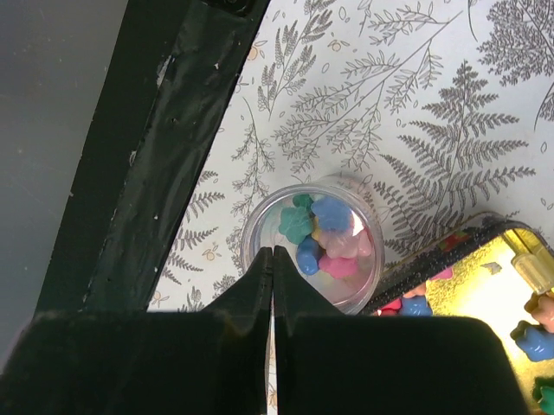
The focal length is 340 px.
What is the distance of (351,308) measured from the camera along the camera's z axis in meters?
0.215

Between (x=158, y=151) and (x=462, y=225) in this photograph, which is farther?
(x=158, y=151)

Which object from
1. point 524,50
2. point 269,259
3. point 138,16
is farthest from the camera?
point 138,16

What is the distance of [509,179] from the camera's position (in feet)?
0.767

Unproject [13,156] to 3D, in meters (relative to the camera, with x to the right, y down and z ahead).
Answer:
(-0.278, -0.057, 0.354)

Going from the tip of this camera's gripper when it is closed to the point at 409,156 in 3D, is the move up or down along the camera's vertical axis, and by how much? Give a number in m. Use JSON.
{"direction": "up", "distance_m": 0.059}

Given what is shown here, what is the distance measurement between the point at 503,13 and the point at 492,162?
97 millimetres

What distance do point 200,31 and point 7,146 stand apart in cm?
24.6

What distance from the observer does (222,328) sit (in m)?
0.037

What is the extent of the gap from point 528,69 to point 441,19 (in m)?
0.066

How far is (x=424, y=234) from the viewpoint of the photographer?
254 mm

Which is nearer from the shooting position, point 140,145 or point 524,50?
point 524,50

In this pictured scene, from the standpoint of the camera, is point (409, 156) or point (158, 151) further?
point (158, 151)

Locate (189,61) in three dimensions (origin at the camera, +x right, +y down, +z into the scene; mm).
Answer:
(-75, -127, 288)

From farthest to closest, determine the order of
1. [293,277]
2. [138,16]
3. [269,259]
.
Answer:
[138,16] > [269,259] > [293,277]

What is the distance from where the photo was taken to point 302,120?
267 mm

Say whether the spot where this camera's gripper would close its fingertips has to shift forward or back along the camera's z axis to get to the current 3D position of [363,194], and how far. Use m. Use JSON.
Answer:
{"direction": "forward", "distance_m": 0.112}

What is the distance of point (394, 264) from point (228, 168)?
156 millimetres

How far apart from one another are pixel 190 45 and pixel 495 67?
0.232 metres

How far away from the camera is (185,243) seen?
0.311m

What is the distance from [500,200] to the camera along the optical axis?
0.237 m

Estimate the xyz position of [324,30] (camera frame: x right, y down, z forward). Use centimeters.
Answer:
(3.5, -13.6, 25.3)

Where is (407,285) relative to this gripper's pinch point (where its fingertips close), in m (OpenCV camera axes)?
(0.084, 0.028, 0.066)

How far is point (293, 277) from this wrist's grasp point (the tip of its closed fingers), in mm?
43

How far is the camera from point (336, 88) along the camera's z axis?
10.10 inches

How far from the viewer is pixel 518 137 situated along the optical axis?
0.229 m

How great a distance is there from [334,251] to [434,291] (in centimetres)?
9.7
